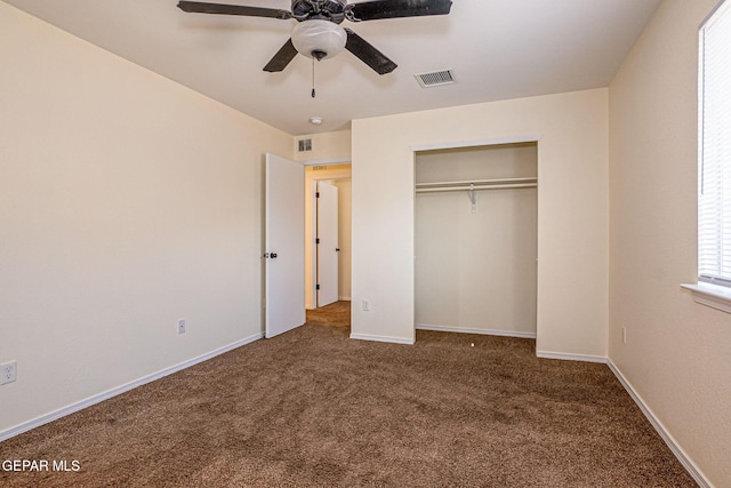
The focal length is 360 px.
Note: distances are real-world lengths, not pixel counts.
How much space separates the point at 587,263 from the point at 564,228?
0.38m

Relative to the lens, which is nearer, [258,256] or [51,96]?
[51,96]

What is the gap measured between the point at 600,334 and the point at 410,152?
2.56 meters

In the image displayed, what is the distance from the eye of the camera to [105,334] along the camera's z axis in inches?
104

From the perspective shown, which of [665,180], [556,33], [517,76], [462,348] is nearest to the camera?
[665,180]

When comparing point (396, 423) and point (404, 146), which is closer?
point (396, 423)

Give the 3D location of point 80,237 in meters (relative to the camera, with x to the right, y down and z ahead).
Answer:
(-1.94, -0.05, 2.48)

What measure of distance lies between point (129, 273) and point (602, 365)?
4060 millimetres

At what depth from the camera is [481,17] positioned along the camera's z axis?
2.26 metres

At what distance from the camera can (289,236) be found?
14.9ft

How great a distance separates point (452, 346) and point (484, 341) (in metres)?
0.46

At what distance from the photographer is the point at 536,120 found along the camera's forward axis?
3.54m

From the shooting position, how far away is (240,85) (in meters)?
3.22

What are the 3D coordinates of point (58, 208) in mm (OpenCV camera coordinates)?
(-1989, -230, 2359)

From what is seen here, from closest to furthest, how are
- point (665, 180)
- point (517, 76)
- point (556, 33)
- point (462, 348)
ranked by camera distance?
point (665, 180) → point (556, 33) → point (517, 76) → point (462, 348)

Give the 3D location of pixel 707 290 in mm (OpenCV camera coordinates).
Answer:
(1499, 205, 1594)

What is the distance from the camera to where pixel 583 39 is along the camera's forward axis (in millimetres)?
2518

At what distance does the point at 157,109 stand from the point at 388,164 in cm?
227

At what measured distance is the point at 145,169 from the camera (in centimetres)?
293

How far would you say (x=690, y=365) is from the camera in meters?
1.78

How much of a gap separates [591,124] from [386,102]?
1.92m

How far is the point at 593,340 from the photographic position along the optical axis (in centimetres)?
337

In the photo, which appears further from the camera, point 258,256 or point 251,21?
point 258,256
